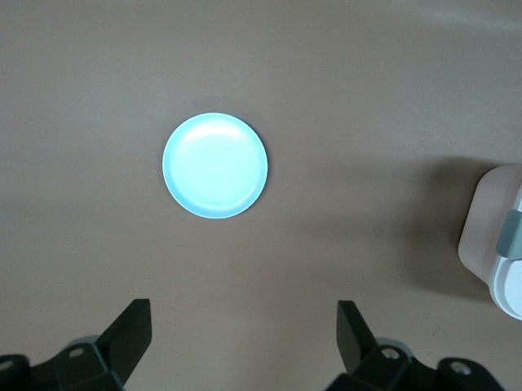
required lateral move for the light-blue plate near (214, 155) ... Left
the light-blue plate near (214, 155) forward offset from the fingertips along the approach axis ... 41.2 cm
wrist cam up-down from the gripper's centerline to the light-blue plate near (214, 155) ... 10.5 cm up
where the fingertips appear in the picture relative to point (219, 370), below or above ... Above
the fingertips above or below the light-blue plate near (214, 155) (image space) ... Below
